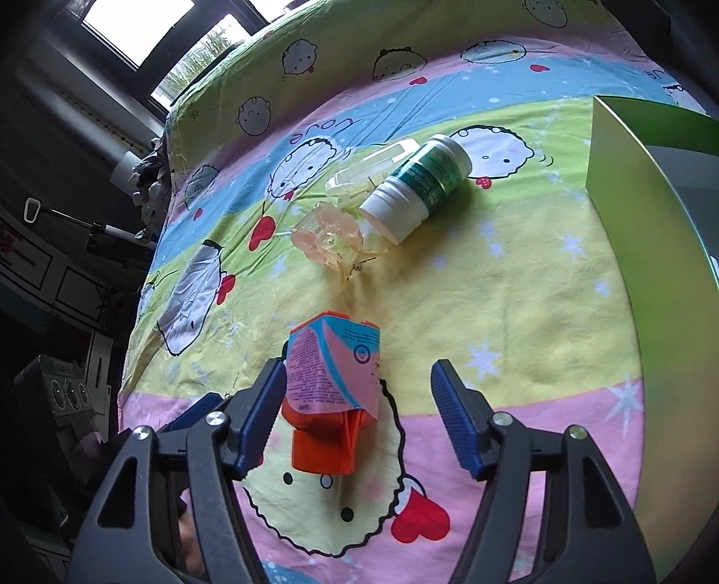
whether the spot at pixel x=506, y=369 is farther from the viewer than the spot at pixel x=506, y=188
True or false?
false
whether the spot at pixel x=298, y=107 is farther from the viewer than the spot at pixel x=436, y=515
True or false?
true
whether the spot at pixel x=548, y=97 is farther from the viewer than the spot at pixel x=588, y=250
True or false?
true
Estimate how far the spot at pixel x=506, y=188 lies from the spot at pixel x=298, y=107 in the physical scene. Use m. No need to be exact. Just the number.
0.41
